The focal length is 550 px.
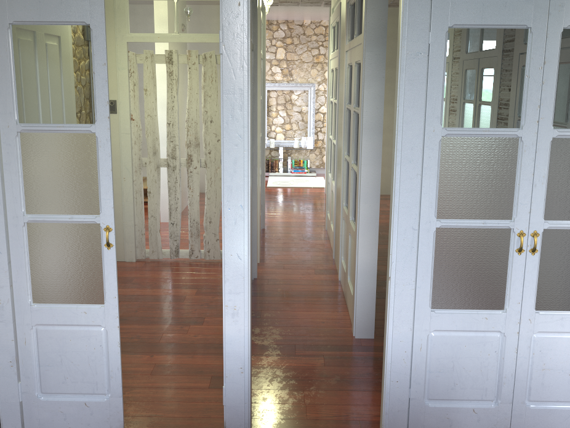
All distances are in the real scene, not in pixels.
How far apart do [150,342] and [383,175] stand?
19.3 ft

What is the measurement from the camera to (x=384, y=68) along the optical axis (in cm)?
355

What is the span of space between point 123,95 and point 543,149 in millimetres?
3941

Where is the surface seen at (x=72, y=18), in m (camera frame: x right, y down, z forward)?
(-0.94, -0.87, 2.36)

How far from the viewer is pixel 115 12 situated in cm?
502

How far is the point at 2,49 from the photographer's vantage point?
7.86 feet

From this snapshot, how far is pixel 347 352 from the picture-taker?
380 cm

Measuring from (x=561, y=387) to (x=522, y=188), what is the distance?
1048mm

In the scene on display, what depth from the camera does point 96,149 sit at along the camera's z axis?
252cm

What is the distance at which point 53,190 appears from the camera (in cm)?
256

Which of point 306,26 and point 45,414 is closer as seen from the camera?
point 45,414

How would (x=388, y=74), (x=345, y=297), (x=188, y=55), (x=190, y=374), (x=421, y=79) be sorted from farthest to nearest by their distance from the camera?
1. (x=388, y=74)
2. (x=188, y=55)
3. (x=345, y=297)
4. (x=190, y=374)
5. (x=421, y=79)

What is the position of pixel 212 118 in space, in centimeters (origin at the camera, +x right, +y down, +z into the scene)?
(-71, -94, 529)

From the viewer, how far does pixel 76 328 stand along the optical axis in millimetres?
2726

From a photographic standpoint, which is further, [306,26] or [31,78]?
[306,26]

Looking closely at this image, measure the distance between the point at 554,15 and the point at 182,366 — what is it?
2897 millimetres

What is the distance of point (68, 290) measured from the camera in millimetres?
2680

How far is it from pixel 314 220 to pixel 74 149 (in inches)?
198

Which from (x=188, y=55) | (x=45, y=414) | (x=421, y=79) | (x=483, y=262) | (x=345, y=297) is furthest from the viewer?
(x=188, y=55)

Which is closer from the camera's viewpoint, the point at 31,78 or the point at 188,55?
the point at 31,78

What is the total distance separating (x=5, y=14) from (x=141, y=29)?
256 inches

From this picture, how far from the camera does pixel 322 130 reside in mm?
10817

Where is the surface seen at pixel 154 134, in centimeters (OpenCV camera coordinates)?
(-129, -78, 533)
